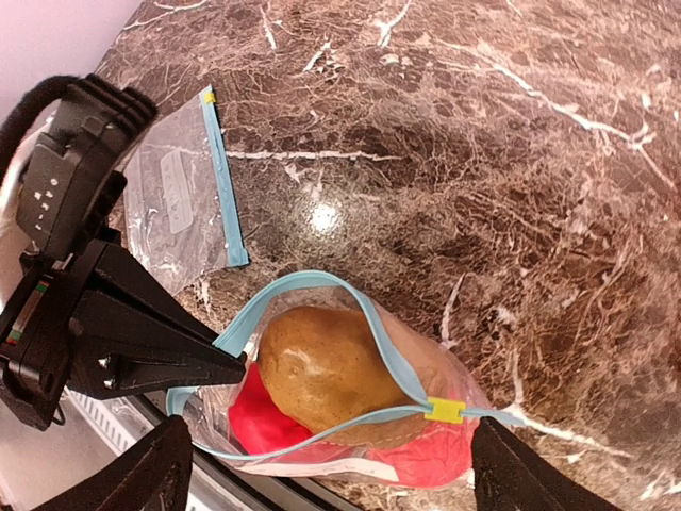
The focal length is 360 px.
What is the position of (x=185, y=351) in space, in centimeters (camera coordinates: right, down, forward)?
(-5.9, 3.9, 13.8)

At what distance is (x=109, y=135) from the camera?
0.07m

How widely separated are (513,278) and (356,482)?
0.18 metres

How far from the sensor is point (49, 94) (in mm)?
63

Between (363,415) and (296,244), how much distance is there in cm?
16.4

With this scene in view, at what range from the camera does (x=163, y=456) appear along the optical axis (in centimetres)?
7.6

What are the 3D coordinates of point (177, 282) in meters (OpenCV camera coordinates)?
(-0.135, 0.023, 0.302)

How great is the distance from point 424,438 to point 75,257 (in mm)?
170

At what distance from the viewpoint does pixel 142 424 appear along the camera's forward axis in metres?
0.29

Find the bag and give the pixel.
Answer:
(424,367)

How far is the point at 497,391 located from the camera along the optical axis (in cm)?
20.8

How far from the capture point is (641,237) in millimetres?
190

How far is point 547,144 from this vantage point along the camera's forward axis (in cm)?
22.5

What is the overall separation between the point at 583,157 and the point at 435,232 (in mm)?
128

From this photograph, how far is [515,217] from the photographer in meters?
0.23

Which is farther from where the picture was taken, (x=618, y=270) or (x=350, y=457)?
(x=618, y=270)

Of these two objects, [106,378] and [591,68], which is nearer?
[106,378]

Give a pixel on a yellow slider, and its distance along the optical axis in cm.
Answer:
(445, 409), 13.1 cm

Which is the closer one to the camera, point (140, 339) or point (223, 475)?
point (140, 339)
